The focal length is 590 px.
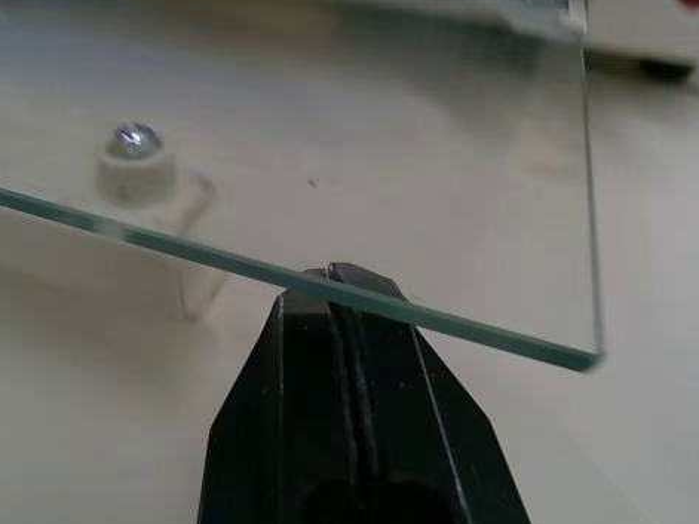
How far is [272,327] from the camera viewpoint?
0.250ft

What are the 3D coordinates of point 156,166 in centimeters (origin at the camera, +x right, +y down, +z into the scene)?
(-3.8, -1.9, 11.2)

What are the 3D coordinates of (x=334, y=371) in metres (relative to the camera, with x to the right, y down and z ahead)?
(-0.002, 0.013, 0.070)

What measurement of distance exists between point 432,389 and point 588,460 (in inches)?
2.19

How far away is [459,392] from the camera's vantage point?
0.071m

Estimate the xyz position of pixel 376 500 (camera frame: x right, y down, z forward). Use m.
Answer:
(0.003, 0.025, 0.061)

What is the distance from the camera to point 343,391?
0.068 meters

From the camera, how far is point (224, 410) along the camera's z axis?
0.224 feet

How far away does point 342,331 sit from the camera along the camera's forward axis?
75 millimetres

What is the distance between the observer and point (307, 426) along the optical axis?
2.50 inches

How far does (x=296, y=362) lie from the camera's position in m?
0.070

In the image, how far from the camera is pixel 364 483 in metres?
0.061

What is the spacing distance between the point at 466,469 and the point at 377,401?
0.012 m

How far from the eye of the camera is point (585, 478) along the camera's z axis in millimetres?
108

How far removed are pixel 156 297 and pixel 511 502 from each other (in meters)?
0.081
